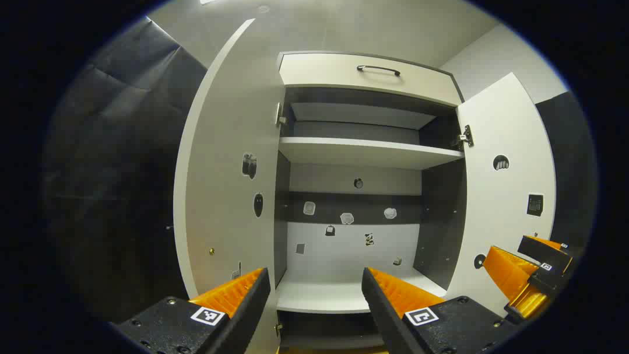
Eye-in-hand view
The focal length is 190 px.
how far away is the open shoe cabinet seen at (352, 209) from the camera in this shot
about 23.1in
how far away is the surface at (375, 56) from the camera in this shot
about 15.9in
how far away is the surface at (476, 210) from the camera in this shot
about 10.9in
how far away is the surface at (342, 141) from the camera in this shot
about 14.9in
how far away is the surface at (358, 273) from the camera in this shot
about 21.9in
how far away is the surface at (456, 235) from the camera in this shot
about 13.7in
